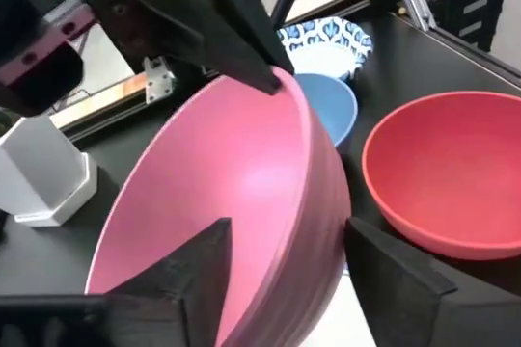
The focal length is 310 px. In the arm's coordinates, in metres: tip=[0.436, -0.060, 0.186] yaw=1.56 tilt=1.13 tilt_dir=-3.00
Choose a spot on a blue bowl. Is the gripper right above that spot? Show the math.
Blue bowl: at (331, 97)
Spot straight below the gripper: below the image
Gap right in the image ≈ 0.034 m
Gap up in the image ≈ 0.253 m
Image right, in the arm's axes = (cos(yaw), sin(yaw)) = (cos(1.56), sin(1.56)) = (0.011, 1.000)
Image up, in the arm's axes = (-sin(yaw), cos(yaw)) = (-1.000, 0.011)
Move = gap right × image right + gap up × image up = 0.034 × (0.011, 1.000) + 0.253 × (-1.000, 0.011) = (-0.253, 0.037) m
Goal = tip + move = (0.436, -0.060) + (-0.253, 0.037) = (0.183, -0.023) m
Distance to move = √((-0.253)² + 0.037²) = 0.256 m
Lined up (within 0.02 m)? 0.256 ≥ 0.02, so no
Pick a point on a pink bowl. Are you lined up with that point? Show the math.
Pink bowl: at (224, 165)
Spot straight below the gripper: below the image
Gap right in the image ≈ -0.039 m
Gap up in the image ≈ 0.066 m
Image right, in the arm's axes = (cos(yaw), sin(yaw)) = (cos(1.56), sin(1.56)) = (0.011, 1.000)
Image up, in the arm's axes = (-sin(yaw), cos(yaw)) = (-1.000, 0.011)
Move = gap right × image right + gap up × image up = -0.039 × (0.011, 1.000) + 0.066 × (-1.000, 0.011) = (-0.066, -0.038) m
Goal = tip + move = (0.436, -0.060) + (-0.066, -0.038) = (0.370, -0.098) m
Distance to move = √((-0.066)² + (-0.038)²) = 0.076 m
Lined up (within 0.02 m)? 0.076 ≥ 0.02, so no
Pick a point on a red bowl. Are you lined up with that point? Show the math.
Red bowl: at (464, 152)
Spot straight below the gripper: below the image
Gap right in the image ≈ 0.141 m
Gap up in the image ≈ 0.159 m
Image right, in the arm's axes = (cos(yaw), sin(yaw)) = (cos(1.56), sin(1.56)) = (0.011, 1.000)
Image up, in the arm's axes = (-sin(yaw), cos(yaw)) = (-1.000, 0.011)
Move = gap right × image right + gap up × image up = 0.141 × (0.011, 1.000) + 0.159 × (-1.000, 0.011) = (-0.157, 0.143) m
Goal = tip + move = (0.436, -0.060) + (-0.157, 0.143) = (0.279, 0.083) m
Distance to move = √((-0.157)² + 0.143²) = 0.212 m
Lined up (within 0.02 m)? 0.212 ≥ 0.02, so no
